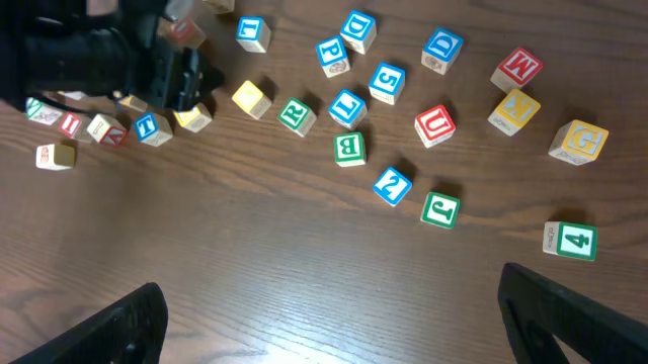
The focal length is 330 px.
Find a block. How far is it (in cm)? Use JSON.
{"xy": [579, 141], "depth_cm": 29.8}
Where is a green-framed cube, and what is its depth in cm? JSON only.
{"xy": [439, 212], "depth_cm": 31.9}
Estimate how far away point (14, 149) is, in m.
0.51
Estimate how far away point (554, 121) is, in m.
0.33
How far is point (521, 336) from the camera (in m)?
0.09
